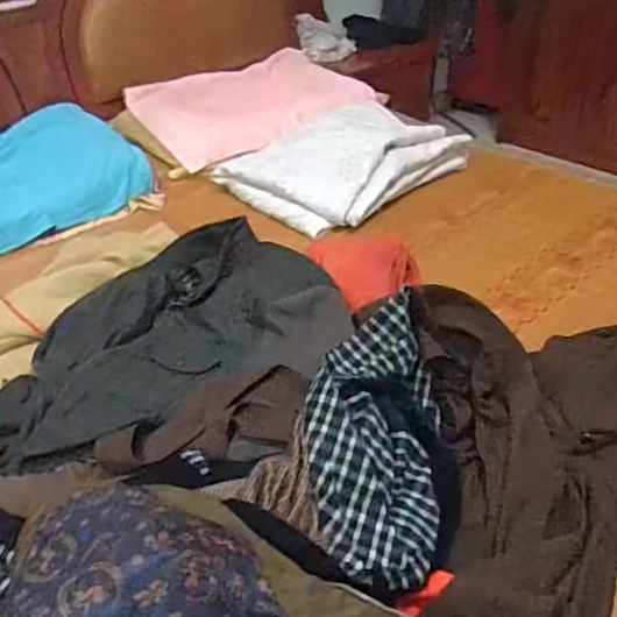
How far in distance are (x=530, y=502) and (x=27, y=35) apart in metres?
1.639

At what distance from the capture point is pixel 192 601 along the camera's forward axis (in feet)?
1.346

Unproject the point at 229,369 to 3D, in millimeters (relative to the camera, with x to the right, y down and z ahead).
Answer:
(-105, 82, 881)

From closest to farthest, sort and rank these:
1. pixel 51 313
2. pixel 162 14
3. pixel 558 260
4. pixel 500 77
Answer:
pixel 51 313 → pixel 558 260 → pixel 162 14 → pixel 500 77

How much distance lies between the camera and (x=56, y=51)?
5.664ft

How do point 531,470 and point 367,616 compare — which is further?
point 531,470

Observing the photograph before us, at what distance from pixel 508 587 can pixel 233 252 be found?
0.597 m

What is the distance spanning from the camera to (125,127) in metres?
1.745

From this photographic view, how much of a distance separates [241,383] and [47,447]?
0.811ft

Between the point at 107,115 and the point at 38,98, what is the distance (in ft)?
0.607

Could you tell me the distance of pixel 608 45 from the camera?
2293 mm

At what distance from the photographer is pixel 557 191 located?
1539 mm

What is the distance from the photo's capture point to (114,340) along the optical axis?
0.945 metres

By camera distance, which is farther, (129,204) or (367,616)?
(129,204)

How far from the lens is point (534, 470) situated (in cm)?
77.1

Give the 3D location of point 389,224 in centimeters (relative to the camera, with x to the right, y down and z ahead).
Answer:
(17.6, -18.4, 143.2)

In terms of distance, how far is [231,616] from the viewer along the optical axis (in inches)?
16.58

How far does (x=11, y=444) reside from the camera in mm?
836

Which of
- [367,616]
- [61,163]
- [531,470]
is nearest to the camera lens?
[367,616]

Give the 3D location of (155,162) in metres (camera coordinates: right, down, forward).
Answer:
(-0.380, -0.363, 1.634)

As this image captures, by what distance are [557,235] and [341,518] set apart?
91.3 centimetres

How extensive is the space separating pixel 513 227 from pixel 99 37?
1.191 m

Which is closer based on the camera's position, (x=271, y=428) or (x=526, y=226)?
(x=271, y=428)
